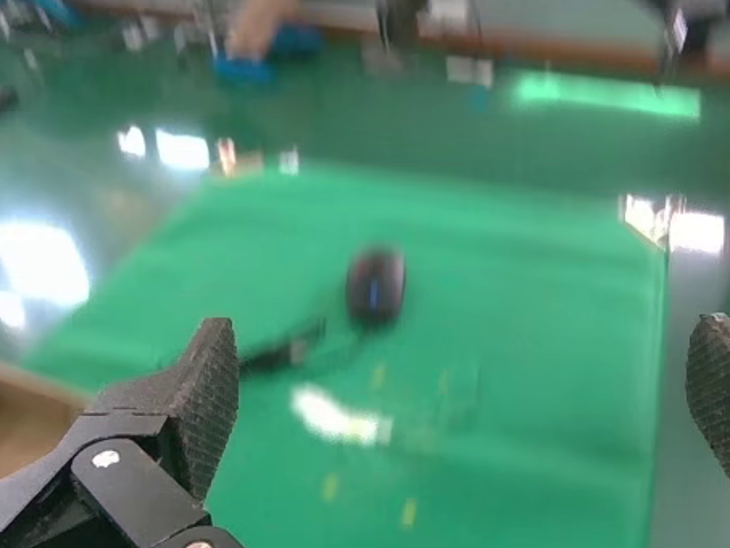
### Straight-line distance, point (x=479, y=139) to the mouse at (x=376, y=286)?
2.1 m.

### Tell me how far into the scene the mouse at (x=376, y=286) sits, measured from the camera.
0.7 m.

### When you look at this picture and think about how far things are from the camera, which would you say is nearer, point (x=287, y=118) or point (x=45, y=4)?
Point (x=287, y=118).

